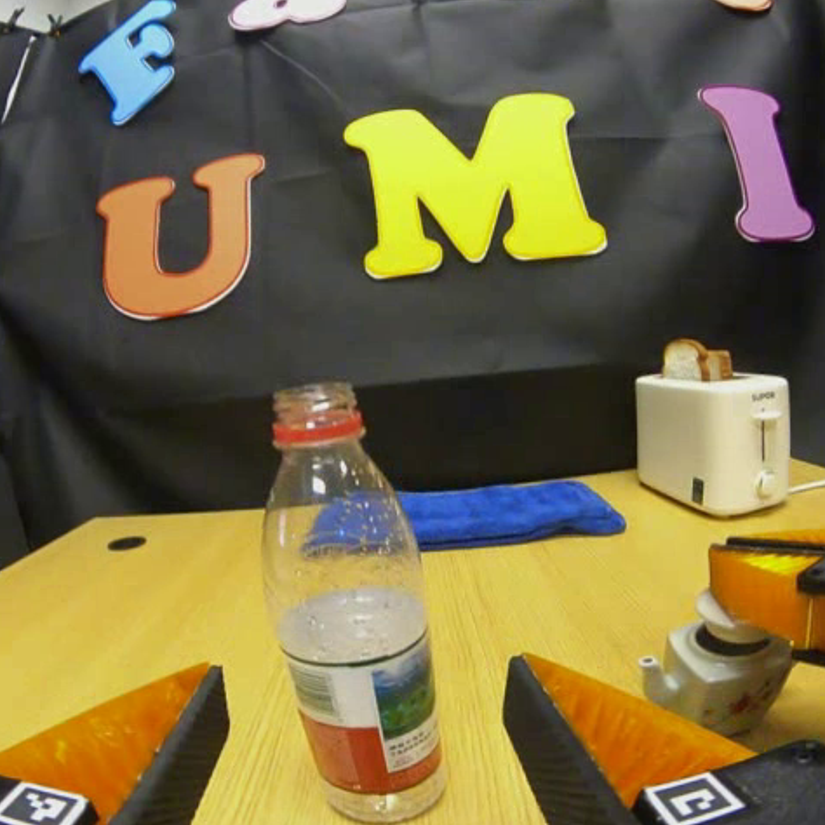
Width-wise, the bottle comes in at 5.1 cm.
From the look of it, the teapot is 17.7 cm from the camera.
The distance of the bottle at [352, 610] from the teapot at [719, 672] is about 15.6 cm.
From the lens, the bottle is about 16.6 cm away.
